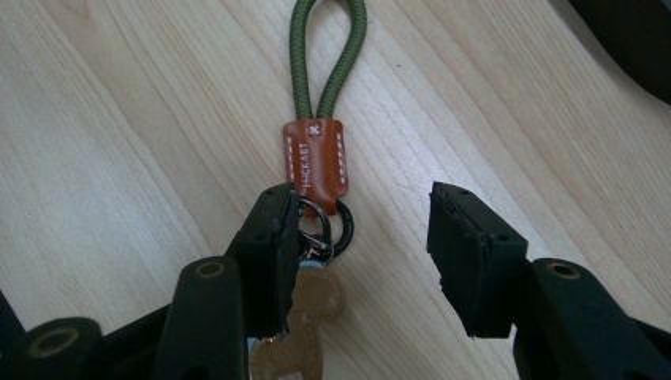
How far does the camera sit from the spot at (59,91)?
about 15.6 cm
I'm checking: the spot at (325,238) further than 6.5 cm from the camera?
yes
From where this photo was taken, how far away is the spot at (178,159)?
about 15.4 cm
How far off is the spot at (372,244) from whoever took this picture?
about 15.0 cm
